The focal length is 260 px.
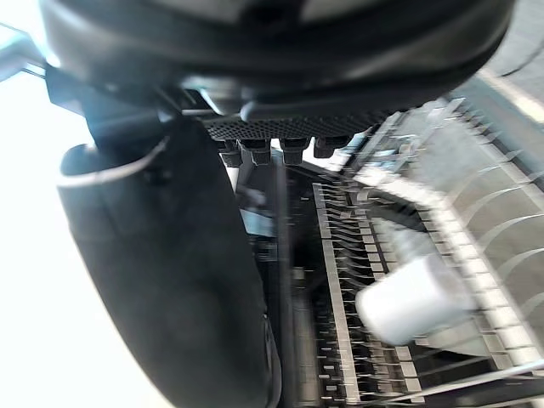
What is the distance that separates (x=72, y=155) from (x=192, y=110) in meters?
0.026

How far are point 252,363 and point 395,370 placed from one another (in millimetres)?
409

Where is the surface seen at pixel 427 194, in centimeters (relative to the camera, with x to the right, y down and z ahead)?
(49.2, -4.7, 82.6)

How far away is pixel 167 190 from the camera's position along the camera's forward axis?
2.08 inches

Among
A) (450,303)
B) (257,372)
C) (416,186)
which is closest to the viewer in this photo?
(257,372)

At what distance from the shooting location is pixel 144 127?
0.053 meters

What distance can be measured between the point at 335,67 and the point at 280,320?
379mm

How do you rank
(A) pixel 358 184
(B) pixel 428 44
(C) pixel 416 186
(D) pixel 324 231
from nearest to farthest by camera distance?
(B) pixel 428 44
(D) pixel 324 231
(A) pixel 358 184
(C) pixel 416 186

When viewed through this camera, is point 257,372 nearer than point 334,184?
Yes

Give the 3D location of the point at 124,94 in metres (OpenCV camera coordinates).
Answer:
(-0.030, -0.023, 0.051)

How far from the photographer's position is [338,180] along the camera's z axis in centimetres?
64.9

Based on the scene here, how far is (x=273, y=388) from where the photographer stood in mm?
80

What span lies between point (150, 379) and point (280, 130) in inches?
2.97

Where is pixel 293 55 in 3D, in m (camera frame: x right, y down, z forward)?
(0.003, -0.027, 0.046)

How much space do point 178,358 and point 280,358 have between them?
329 mm

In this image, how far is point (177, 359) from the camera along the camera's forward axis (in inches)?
2.36

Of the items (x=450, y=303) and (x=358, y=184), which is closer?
(x=450, y=303)

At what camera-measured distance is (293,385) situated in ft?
1.089

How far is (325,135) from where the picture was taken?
8.6 centimetres

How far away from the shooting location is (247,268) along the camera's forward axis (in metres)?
0.069

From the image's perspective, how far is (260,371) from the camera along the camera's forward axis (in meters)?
0.072

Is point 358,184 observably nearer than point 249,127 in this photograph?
No

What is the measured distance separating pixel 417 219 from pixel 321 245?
1.200ft
